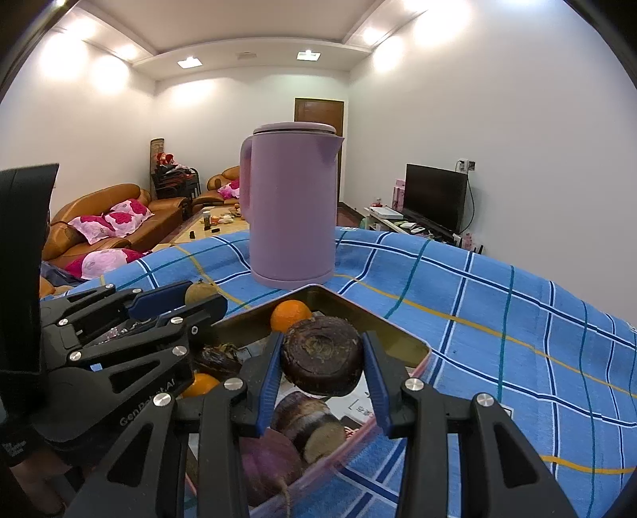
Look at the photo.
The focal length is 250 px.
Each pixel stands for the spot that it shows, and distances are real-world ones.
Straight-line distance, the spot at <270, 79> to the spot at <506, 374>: 4769 mm.
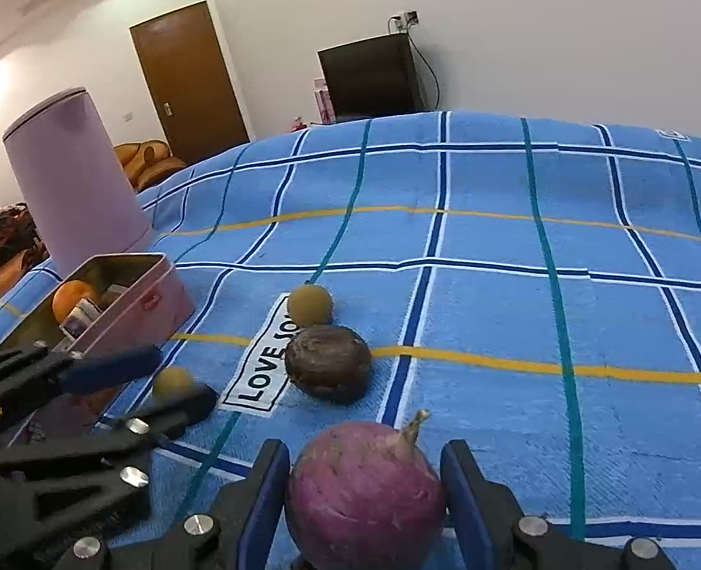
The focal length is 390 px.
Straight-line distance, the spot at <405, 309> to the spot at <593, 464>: 128 mm.
